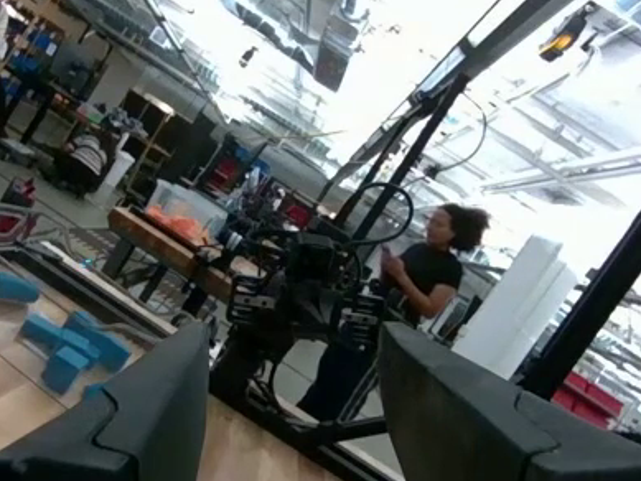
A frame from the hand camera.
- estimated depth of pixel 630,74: 11.7 feet
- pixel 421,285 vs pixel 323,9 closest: pixel 421,285
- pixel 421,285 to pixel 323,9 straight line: 9.5 feet
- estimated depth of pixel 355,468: 2.5 feet
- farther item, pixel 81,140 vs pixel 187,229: pixel 81,140
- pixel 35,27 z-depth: 15.4 feet
